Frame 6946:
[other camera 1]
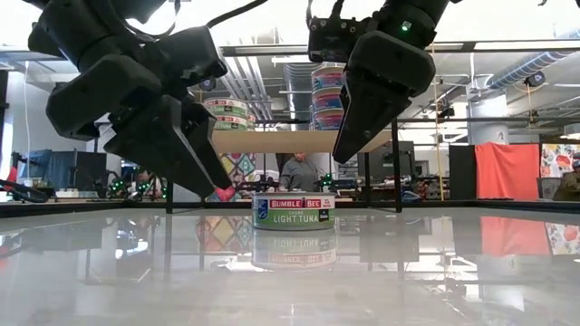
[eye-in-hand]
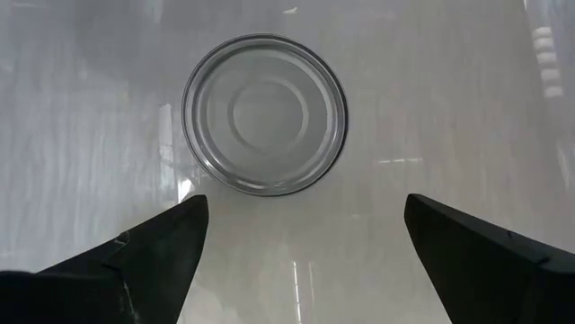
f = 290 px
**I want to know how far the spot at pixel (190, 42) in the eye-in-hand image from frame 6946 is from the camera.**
Approx. 18.6 centimetres

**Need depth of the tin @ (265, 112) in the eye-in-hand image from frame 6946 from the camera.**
Approx. 19.0 centimetres

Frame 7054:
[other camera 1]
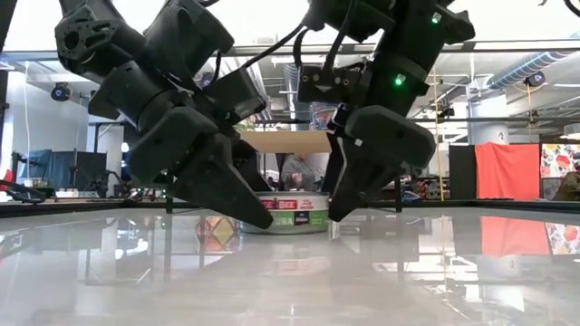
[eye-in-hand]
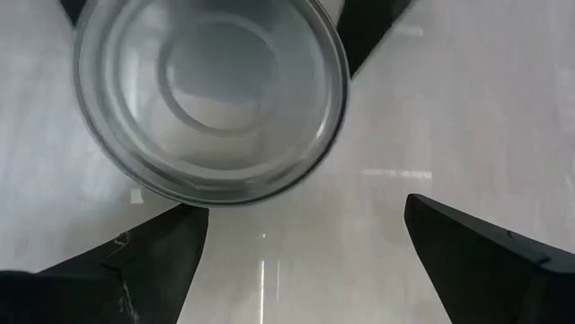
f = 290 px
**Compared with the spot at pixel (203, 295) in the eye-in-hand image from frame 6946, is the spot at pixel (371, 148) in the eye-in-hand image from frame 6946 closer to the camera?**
No

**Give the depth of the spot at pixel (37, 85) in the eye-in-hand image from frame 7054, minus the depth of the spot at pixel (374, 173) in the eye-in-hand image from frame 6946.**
-8.4 centimetres

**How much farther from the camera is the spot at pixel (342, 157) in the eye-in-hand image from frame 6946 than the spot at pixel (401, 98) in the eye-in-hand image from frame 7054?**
3.4 centimetres

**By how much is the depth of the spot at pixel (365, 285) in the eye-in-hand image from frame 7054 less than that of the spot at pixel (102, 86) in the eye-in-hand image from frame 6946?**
2.9 centimetres

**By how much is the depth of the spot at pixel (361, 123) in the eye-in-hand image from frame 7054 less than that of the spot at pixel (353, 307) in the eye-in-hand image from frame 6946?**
3.3 centimetres

